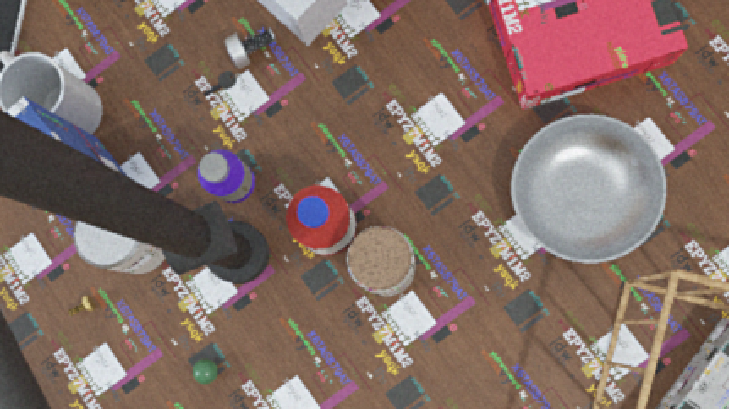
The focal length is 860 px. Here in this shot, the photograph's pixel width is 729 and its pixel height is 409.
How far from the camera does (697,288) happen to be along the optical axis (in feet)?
3.112

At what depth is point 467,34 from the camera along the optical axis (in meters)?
1.004

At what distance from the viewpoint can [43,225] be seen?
1.010 meters

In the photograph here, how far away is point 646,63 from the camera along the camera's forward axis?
941 millimetres

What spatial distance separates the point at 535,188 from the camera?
967mm

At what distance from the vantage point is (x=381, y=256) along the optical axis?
2.724ft

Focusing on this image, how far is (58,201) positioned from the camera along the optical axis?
475mm

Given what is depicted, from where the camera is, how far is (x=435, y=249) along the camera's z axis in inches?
38.33
